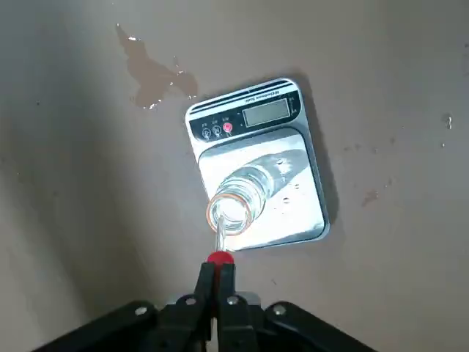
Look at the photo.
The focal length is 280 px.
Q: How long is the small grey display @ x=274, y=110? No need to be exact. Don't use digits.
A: Fifty-three millimetres.
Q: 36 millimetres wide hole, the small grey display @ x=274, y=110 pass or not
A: Yes.
